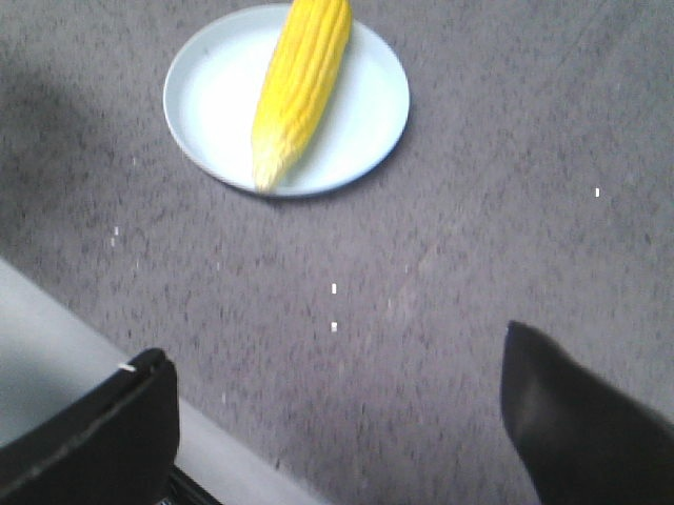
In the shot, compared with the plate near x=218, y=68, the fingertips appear lower.
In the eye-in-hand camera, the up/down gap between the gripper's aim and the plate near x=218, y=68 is 0.053 meters up.
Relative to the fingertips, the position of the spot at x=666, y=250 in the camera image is higher.
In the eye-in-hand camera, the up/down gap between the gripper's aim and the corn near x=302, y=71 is 0.054 meters up.
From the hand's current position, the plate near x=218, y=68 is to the left.
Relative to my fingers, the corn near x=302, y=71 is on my left.
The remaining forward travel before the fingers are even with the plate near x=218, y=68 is 0.344 meters.
